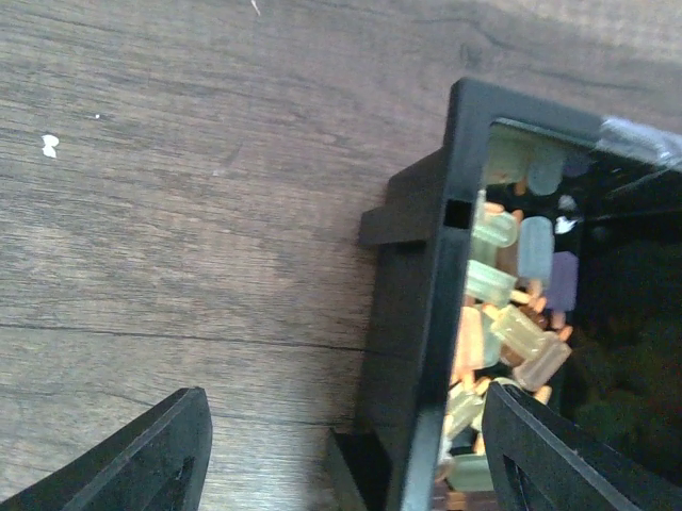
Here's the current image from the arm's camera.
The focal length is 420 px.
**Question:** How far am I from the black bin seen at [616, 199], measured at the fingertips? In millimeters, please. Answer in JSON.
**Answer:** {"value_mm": 135}

